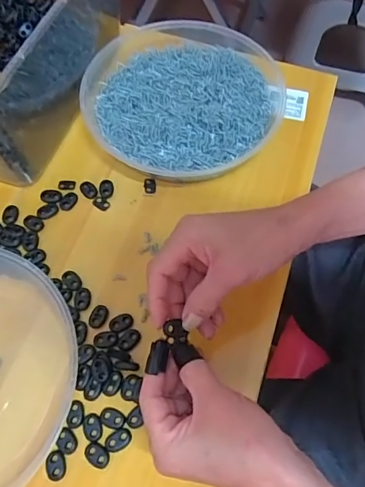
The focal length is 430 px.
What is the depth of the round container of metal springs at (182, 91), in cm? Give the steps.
Endpoints: (79, 101), (286, 101)
Actual size ≈ 24.0 cm
Size in the image = 286 − 79 = 207 px
Distance = focal length × actual size ÷ size in the image = 430 × 24.0 ÷ 207 = 49.9 cm
